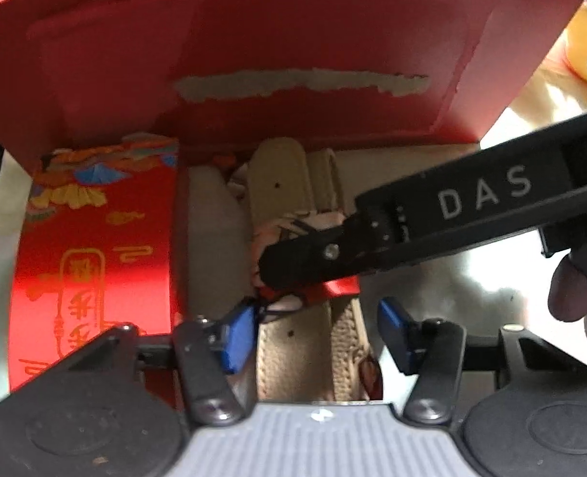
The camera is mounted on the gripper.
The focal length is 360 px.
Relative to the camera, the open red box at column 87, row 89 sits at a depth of 4.8 inches.
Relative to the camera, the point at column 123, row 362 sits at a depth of 3.1 inches.
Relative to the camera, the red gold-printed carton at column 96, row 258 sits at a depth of 5.1 inches.
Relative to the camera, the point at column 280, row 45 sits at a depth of 4.9 inches.
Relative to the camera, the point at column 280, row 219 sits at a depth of 5.6 inches.
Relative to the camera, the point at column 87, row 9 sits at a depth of 3.5 inches.
